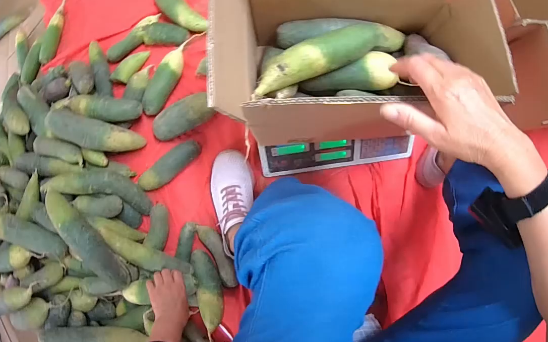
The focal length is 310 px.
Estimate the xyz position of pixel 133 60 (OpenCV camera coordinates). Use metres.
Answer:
(-0.356, -0.267, 0.677)

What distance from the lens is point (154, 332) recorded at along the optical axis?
44.6 cm

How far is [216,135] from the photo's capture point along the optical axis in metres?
0.682

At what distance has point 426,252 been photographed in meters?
0.615

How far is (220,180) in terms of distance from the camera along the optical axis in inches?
25.22

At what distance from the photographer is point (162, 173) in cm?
65.2

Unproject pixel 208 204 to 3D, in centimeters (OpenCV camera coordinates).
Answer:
(-14.8, 7.5, 68.6)

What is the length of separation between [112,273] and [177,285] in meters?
0.139

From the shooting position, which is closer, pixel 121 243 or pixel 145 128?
pixel 121 243

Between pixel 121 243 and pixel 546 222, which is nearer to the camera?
pixel 546 222

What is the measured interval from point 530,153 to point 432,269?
474mm

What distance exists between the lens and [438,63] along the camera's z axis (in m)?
0.247

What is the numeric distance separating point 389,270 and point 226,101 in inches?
21.00

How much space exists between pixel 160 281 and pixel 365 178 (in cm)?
47.9

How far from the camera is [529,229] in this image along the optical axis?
8.03 inches

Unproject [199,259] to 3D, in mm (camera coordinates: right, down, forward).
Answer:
(-168, 194, 653)

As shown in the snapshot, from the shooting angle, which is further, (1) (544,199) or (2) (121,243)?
(2) (121,243)

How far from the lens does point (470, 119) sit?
22.2cm

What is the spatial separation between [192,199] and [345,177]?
0.345 metres

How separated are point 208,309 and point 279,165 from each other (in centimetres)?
34.3

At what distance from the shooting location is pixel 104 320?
2.001ft

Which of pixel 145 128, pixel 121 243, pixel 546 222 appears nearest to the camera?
pixel 546 222

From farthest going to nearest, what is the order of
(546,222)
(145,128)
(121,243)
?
(145,128)
(121,243)
(546,222)
